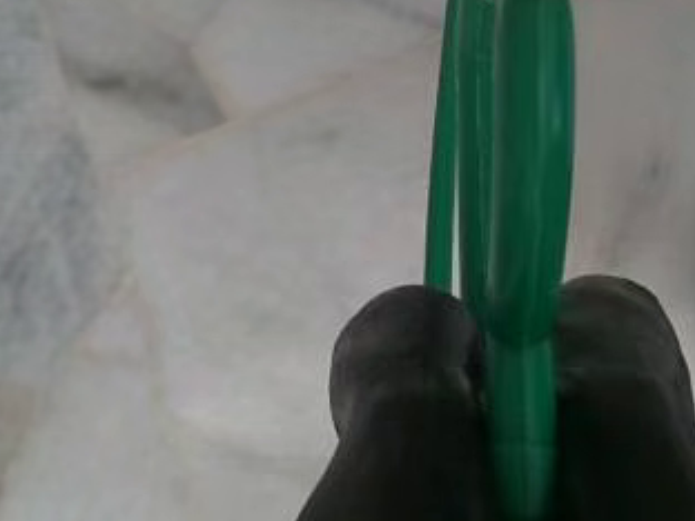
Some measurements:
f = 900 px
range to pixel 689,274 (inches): 23
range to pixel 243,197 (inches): 26
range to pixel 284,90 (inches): 25
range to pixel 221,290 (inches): 26
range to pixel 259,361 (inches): 26
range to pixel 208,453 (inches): 27
